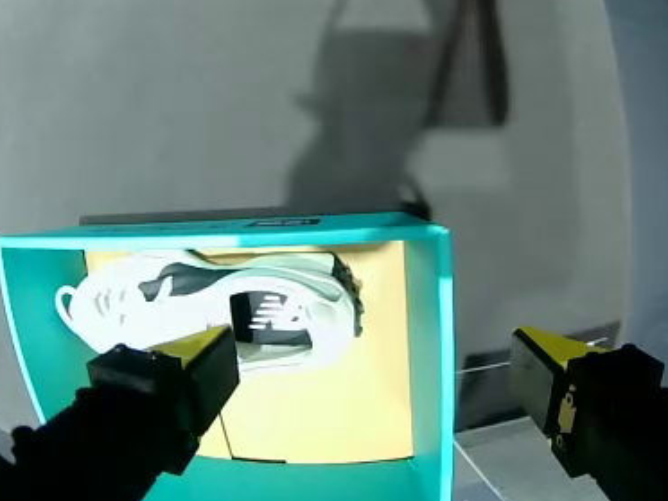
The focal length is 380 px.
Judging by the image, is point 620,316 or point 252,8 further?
point 620,316

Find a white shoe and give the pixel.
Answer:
(191,295)

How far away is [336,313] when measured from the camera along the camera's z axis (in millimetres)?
277

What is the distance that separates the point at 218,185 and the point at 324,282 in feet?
0.51

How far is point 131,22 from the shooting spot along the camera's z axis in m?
0.34

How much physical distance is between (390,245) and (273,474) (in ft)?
0.97

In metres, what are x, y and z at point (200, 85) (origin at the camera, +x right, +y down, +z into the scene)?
(-0.143, -0.162, 0.347)

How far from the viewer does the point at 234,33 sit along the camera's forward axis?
1.108 feet

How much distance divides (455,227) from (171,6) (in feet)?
1.29

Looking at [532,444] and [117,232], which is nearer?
[117,232]

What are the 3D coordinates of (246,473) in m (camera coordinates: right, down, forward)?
(-0.109, 0.260, 0.380)

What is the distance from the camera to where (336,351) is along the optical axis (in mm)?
280

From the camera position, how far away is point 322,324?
0.28 meters

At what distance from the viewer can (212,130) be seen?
353 mm

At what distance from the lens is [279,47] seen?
339mm

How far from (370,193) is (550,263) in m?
0.21

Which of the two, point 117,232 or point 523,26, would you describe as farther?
point 523,26

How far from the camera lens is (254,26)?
33.6 centimetres
